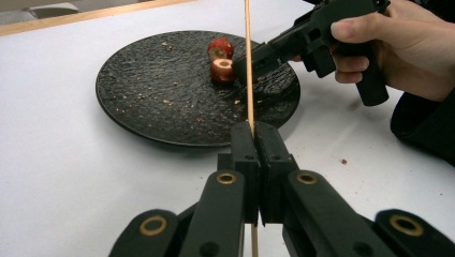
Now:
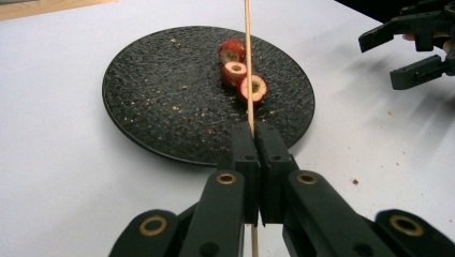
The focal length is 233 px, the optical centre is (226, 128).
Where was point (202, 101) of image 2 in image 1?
[192, 94]
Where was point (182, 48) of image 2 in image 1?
[174, 50]
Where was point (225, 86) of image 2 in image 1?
[215, 81]
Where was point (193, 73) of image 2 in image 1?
[184, 71]
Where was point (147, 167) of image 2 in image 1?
[138, 154]
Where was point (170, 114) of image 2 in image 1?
[160, 106]
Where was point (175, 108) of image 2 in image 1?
[166, 101]
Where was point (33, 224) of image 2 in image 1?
[26, 207]
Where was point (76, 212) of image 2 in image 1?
[68, 196]
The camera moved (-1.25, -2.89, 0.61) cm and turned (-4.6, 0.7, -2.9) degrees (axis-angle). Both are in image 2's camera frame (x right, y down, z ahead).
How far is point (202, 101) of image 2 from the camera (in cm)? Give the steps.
In image 1: (192, 94)
Lens distortion: small
Corrected for the turn = (192, 94) rotated by (4.6, -0.7, 2.9) degrees = (191, 73)
Shift in y = 73 - 101 = -28 px
Pixels from centre = 73 - 128 = -55 px
Depth = (focal length * move down - pixels from centre * move ahead) / shift = (233 * (-2.89) - (-55) * 0.61) / (-28) = (-673.37 - (-33.55)) / (-28) = -639.82 / (-28) = 22.9 cm
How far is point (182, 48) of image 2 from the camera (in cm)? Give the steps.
In image 1: (174, 50)
Lens distortion: small
Corrected for the turn = (174, 50) rotated by (4.6, -0.7, 2.9) degrees = (174, 26)
Shift in y = 26 - 48 = -22 px
Pixels from centre = 26 - 128 = -102 px
Depth = (focal length * move down - pixels from centre * move ahead) / shift = (233 * (-2.89) - (-102) * 0.61) / (-22) = (-673.37 - (-62.22)) / (-22) = -611.15 / (-22) = 27.8 cm
